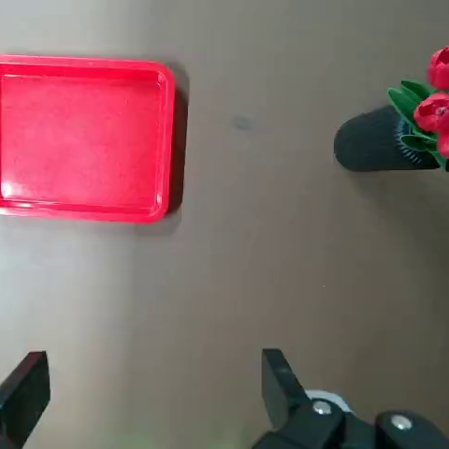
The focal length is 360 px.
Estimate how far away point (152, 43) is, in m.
0.608
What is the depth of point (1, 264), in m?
0.665
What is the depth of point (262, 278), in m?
0.654
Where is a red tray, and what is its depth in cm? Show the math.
Location: (74, 138)
Opposite edges: (75, 219), (83, 58)
Span in the image = sqrt((83 - 75)^2 + (219 - 58)^2) = 161 px
True span: about 26.3 cm
Depth = focal length * true span / span in the image = 360 * 26.3 / 161 = 58.8 cm
